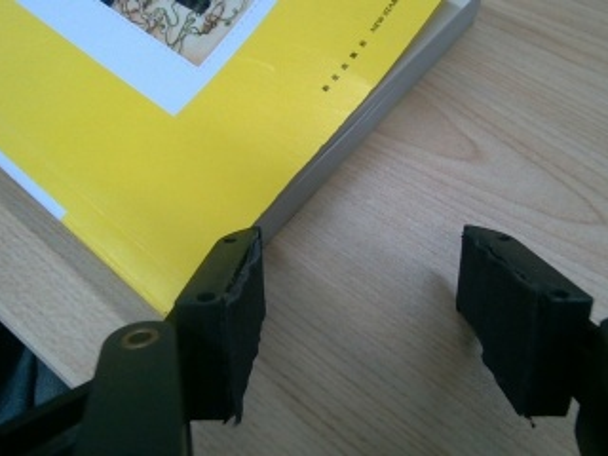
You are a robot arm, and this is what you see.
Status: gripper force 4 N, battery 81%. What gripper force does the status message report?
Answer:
The reported gripper force is 4 N.
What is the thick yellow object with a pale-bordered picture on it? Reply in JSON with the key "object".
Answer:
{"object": "book"}
Is the distance from the camera to pixel (151, 388) smaller than the distance from the camera to pixel (189, 265)?
Answer:
yes
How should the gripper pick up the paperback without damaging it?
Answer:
Grip it gently across its thickness, holding all the pages together so that the cover doesn't bend or tear.
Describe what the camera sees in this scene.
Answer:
A thick yellow paperback book lies on a wooden surface with a light grain, near its edge. Two black gripper fingers reach in from the bottom of the view, with bare wood between them. Part of a picture in a pale border shows on the front of the book.
depth of the book at (160, 143)
Give it in metres.
Answer:
0.112 m
